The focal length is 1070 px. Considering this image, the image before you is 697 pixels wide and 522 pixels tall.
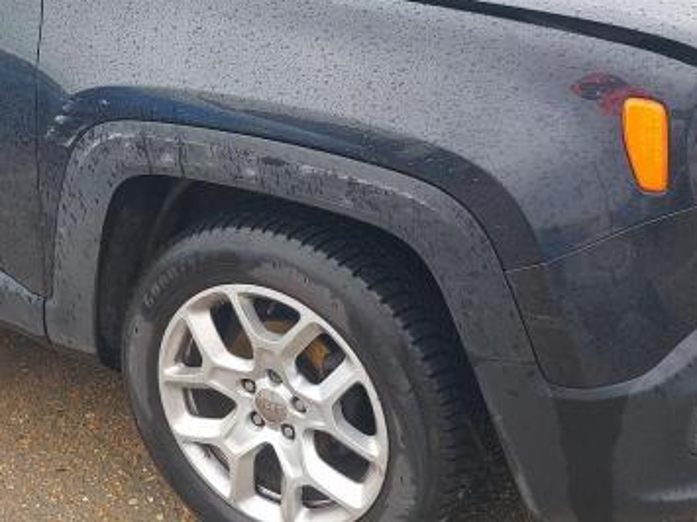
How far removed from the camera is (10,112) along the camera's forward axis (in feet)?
7.33

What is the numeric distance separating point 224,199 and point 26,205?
1.49ft

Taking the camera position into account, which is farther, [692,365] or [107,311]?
[107,311]

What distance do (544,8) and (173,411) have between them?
1168 millimetres

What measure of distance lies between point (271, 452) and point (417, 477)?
41 cm

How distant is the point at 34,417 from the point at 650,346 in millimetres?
1731

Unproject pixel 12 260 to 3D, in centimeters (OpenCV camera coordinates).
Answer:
(-77, 0, 243)

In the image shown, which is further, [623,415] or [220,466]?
[220,466]

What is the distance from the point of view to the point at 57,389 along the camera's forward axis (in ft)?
9.93

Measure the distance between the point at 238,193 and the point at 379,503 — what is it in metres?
0.68

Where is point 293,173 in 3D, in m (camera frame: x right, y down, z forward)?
(-0.10, -0.16, 1.95)

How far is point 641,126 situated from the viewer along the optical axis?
179cm

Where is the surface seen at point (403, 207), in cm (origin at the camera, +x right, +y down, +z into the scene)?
(10, -9, 187)

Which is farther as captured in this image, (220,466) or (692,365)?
(220,466)

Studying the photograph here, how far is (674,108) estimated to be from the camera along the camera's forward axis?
1.79 meters

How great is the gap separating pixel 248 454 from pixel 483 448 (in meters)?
0.50

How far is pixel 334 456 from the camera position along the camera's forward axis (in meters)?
2.31

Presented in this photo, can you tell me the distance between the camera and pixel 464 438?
209 centimetres

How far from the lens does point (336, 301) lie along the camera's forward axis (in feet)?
6.61

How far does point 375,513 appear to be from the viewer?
2.19 m

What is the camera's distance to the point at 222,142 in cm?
200
